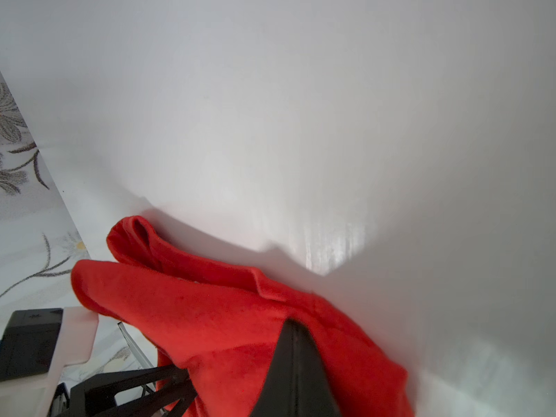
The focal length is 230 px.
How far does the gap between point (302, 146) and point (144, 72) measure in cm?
8.6

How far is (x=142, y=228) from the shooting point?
166mm

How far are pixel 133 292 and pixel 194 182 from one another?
82 millimetres

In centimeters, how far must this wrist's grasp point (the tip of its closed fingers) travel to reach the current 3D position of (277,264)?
2.8

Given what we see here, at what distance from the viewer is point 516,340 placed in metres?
0.05

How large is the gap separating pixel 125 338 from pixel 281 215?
0.83 meters

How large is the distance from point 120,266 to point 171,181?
72 mm

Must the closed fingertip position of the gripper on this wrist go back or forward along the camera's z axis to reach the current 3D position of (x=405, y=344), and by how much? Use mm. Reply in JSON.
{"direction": "back", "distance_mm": 23}

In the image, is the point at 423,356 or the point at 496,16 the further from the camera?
the point at 423,356

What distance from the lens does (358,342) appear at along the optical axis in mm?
83

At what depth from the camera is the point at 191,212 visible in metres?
0.13

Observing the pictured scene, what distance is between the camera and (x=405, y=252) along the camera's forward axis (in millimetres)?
61

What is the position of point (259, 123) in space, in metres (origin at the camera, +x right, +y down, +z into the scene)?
(-0.006, -0.025, 0.074)

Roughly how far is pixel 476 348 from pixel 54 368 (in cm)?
24.2

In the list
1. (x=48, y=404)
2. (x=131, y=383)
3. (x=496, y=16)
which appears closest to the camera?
(x=496, y=16)

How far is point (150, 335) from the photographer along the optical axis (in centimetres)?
14.5

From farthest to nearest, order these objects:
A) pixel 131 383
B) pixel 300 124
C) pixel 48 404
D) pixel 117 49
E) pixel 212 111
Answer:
pixel 131 383, pixel 48 404, pixel 117 49, pixel 212 111, pixel 300 124

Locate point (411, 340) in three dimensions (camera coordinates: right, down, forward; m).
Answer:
(0.041, 0.038, 0.070)

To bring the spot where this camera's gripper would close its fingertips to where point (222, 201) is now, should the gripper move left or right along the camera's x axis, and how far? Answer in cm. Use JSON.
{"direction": "left", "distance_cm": 3.0}

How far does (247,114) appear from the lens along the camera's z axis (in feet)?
0.25

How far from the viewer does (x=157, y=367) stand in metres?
0.22

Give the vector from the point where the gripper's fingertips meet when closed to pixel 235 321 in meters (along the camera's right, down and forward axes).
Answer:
(-0.026, 0.000, 0.017)

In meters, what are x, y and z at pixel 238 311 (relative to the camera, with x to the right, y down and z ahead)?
(-0.018, 0.045, 0.110)

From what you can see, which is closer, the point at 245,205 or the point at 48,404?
the point at 245,205

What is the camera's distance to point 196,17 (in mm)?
75

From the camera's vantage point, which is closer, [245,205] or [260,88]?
[260,88]

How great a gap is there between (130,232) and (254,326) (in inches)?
4.53
